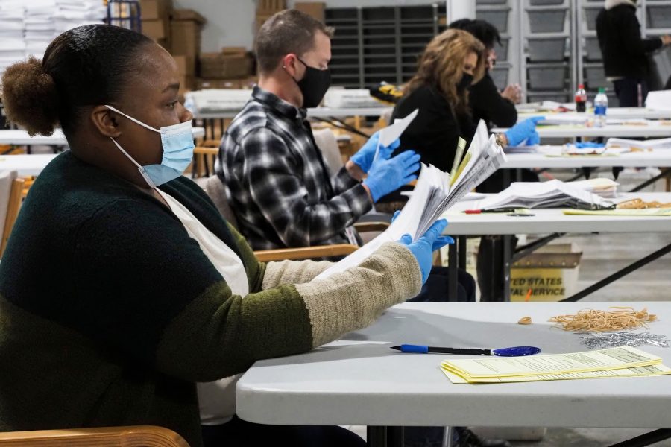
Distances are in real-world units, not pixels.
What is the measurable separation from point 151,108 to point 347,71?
1078cm

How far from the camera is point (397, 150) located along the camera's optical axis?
12.4ft

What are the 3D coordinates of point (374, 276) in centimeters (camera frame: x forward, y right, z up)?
(127, 6, -8)

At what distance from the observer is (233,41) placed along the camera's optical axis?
39.9 ft

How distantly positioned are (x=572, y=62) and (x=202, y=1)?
510cm

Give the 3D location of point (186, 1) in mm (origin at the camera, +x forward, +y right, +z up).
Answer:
(12234, -2023, 3027)

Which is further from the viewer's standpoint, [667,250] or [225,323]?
[667,250]

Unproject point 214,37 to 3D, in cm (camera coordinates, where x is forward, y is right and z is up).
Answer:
(1221, -164, 253)

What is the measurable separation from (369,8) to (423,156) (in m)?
8.53

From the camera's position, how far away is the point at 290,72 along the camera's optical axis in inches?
105

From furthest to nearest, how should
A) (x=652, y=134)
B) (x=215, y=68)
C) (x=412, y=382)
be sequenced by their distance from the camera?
(x=215, y=68), (x=652, y=134), (x=412, y=382)

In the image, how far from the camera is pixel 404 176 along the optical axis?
263cm

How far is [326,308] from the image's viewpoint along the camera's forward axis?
122 centimetres

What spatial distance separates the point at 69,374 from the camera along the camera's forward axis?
3.83 ft

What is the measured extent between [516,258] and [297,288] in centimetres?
173

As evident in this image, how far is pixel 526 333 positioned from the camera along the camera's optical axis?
51.9 inches

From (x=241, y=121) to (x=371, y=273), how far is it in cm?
126

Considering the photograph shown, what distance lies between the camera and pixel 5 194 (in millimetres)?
2344

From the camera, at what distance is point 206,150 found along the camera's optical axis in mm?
6582

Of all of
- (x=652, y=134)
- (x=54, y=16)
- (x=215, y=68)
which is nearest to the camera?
(x=652, y=134)

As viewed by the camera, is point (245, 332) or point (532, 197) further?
point (532, 197)

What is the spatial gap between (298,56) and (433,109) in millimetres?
1176

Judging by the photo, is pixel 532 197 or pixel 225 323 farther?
pixel 532 197
